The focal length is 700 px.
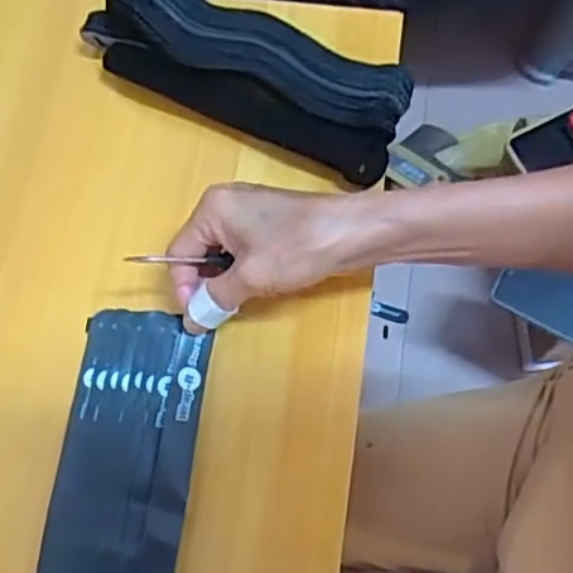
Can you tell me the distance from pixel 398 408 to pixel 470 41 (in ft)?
2.125

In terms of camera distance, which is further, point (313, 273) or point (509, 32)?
point (509, 32)

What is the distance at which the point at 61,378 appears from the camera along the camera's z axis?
416 millimetres

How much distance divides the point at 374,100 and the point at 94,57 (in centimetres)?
20.0

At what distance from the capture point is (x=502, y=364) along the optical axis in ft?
3.038

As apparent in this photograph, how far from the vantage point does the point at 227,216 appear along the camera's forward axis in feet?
1.209

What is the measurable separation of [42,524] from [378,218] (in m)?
0.248

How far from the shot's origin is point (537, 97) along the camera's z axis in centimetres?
108.4

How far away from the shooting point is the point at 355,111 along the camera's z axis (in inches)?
17.11

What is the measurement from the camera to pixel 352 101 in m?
0.435

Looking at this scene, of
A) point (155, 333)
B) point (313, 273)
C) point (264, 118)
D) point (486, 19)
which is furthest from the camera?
point (486, 19)

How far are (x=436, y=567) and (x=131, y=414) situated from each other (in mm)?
248

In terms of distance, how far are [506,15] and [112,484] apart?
773mm

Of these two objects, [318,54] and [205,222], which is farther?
[318,54]

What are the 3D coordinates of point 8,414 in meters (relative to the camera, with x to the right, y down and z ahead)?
(-0.164, 0.076, 0.414)

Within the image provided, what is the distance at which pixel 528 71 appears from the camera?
104.8cm

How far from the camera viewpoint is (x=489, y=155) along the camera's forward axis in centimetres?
97.8

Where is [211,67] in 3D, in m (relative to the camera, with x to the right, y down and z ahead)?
(-0.046, -0.135, 0.448)

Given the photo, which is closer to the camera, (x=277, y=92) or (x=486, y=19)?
(x=277, y=92)

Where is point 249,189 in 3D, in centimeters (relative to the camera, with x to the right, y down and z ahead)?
(-1.9, -5.0, 37.4)

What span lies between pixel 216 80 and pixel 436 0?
1.638 ft

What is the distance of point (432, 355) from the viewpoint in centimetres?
91.7

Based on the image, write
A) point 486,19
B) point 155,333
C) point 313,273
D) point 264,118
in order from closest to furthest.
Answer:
1. point 313,273
2. point 155,333
3. point 264,118
4. point 486,19
